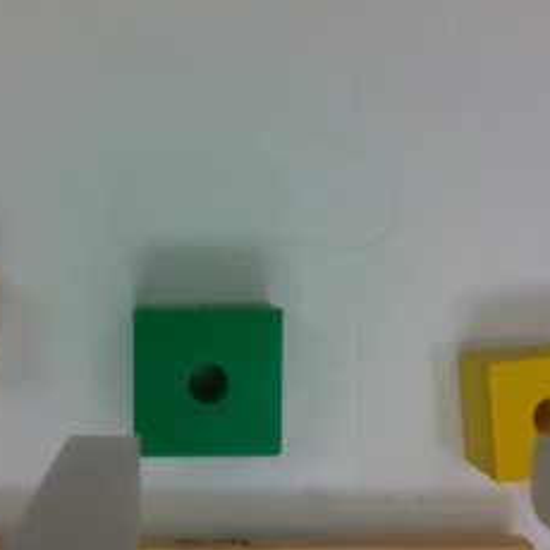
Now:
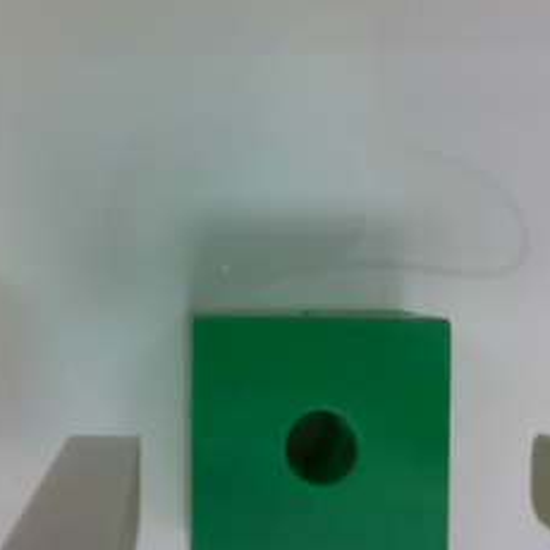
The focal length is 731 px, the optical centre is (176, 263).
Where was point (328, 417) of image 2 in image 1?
[216, 365]
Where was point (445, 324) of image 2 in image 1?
[279, 312]
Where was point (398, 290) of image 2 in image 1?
[266, 290]
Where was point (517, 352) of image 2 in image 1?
[340, 328]
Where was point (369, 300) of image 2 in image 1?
[249, 296]
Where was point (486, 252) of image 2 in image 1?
[321, 266]
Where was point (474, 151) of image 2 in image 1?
[314, 203]
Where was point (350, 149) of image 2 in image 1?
[237, 202]
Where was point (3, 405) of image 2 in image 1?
[22, 361]
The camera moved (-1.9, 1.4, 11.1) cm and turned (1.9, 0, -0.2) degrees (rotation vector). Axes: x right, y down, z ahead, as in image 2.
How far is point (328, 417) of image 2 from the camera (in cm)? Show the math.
Same point in image 1: (216, 365)
Lens distortion: small
Corrected for the turn = (216, 365) rotated by (-1.9, 0, 0.2) degrees = (216, 390)
Disparity in x = 216 - 328 = -112 px
Pixels from centre = 216 - 176 = 40 px
Depth = (focal length × move right - pixels from centre × move ahead) / disparity = (731 × (-1.9) - 40 × 11.1) / (-112) = (-1388.9 - 444) / (-112) = -1832.9 / (-112) = 16.4 cm
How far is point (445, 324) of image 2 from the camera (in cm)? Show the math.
Same point in image 1: (279, 312)
Lens distortion: small
Corrected for the turn = (279, 312) rotated by (-1.9, 0, 0.2) degrees = (279, 337)
Disparity in x = 279 - 445 = -166 px
Pixels from centre = 279 - 176 = 103 px
Depth = (focal length × move right - pixels from centre × move ahead) / disparity = (731 × (-1.9) - 103 × 11.1) / (-166) = (-1388.9 - 1143.3) / (-166) = -2532.2 / (-166) = 15.3 cm
